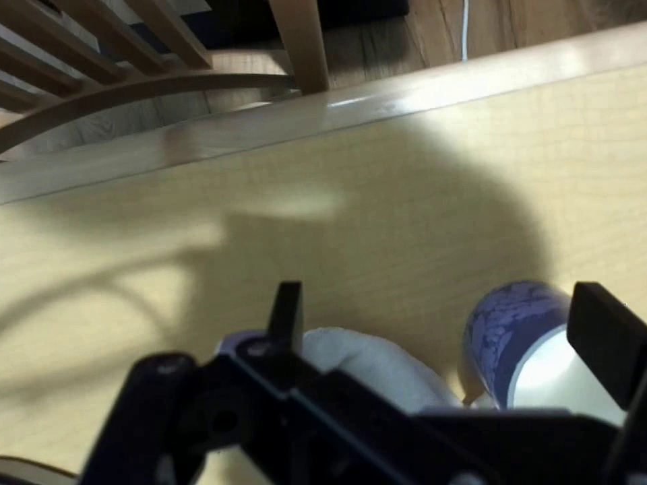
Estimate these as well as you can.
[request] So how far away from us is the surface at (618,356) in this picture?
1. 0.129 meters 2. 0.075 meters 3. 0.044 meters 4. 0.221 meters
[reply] 1
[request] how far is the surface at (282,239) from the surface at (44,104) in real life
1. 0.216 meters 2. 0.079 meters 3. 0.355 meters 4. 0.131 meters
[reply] 3
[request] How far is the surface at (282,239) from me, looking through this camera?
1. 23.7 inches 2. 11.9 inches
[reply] 2
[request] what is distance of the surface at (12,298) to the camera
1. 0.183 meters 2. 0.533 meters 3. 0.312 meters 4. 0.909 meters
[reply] 3
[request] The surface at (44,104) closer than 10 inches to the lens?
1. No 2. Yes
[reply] 1
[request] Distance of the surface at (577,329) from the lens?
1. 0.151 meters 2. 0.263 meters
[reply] 1
